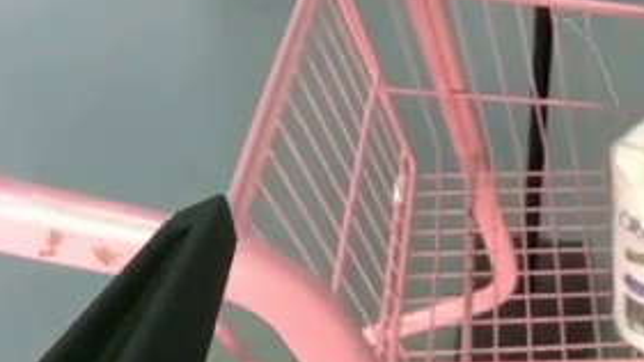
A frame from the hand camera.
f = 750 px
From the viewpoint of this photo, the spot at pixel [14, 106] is 1.8 meters away.
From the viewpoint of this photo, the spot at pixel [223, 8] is 2.0 meters away.
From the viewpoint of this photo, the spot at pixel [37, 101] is 1.8 meters away.
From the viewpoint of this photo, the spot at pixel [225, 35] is 1.9 meters away.
